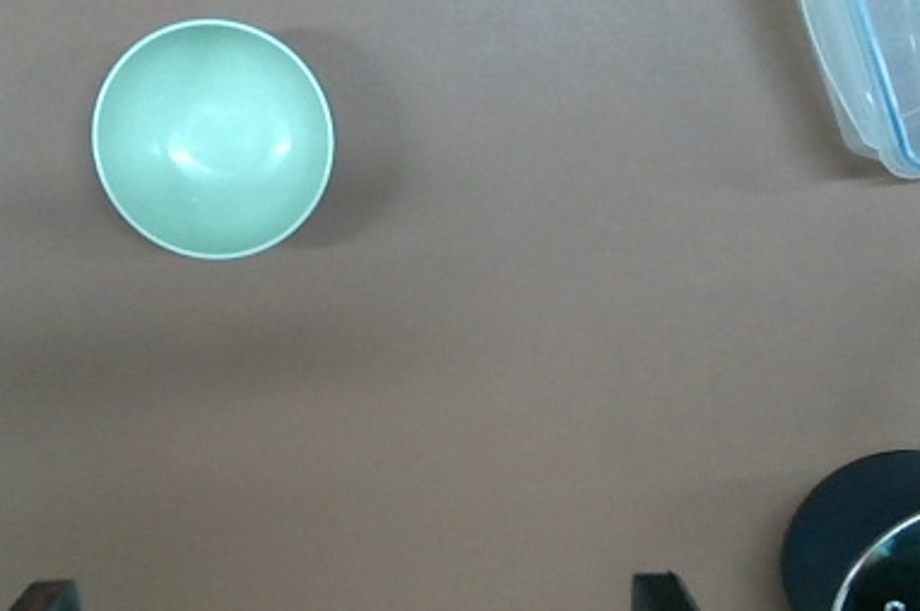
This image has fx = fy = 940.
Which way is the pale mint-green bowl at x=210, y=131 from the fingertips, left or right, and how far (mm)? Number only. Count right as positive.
-115
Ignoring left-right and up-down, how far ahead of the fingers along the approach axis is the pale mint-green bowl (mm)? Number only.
423
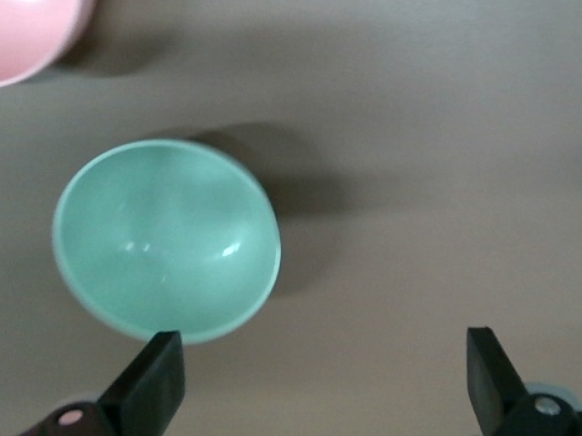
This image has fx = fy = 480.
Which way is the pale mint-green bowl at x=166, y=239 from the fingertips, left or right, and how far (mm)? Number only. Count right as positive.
-126
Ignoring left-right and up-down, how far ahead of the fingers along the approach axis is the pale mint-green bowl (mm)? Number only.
181
